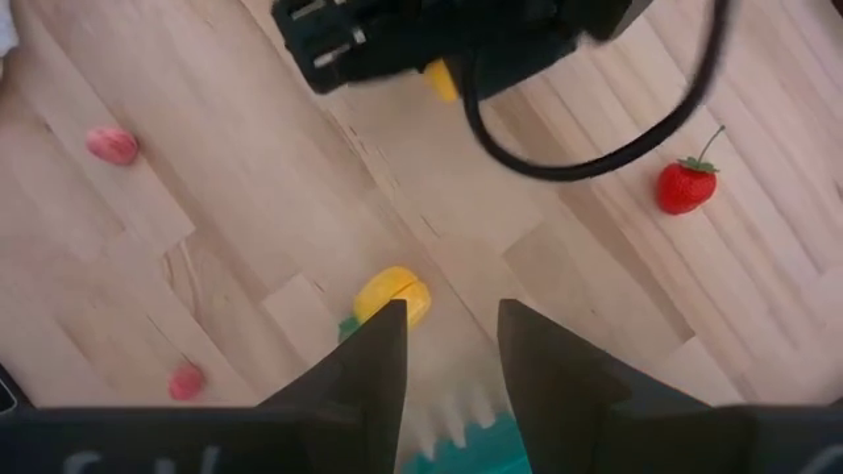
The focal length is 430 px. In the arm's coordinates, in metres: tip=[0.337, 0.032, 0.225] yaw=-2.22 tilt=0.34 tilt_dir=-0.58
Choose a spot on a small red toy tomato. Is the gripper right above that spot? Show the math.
Small red toy tomato: at (686, 184)
Spot straight below the gripper: (438, 256)
Error right in the picture ≈ 0.187 m
Error up in the picture ≈ 0.056 m
Picture right, in the arm's axes = (cos(yaw), sin(yaw)) = (cos(-2.22), sin(-2.22)) = (-0.605, -0.797)
Picture up, in the arm's axes = (-sin(yaw), cos(yaw)) = (0.797, -0.605)
Move = error right × picture right + error up × picture up = 0.187 × (-0.605, -0.797) + 0.056 × (0.797, -0.605) = (-0.069, -0.183) m
Goal = tip + move = (0.337, 0.032) + (-0.069, -0.183) = (0.268, -0.151) m
Length of the move = √((-0.069)² + (-0.183)²) = 0.196 m
Lined up (within 0.02 m)? 0.196 ≥ 0.02, so no
